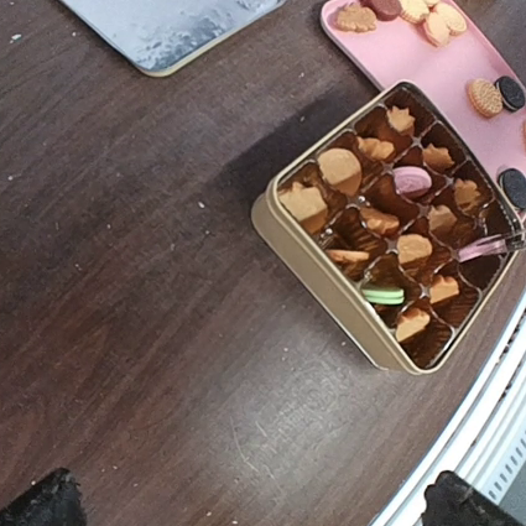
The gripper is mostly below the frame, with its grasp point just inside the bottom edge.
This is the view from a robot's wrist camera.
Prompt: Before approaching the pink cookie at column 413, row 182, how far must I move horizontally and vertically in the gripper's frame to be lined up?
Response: 12.6 cm right; 3.5 cm up

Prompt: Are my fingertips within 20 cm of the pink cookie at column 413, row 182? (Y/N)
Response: N

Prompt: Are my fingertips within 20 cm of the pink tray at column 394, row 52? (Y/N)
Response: N

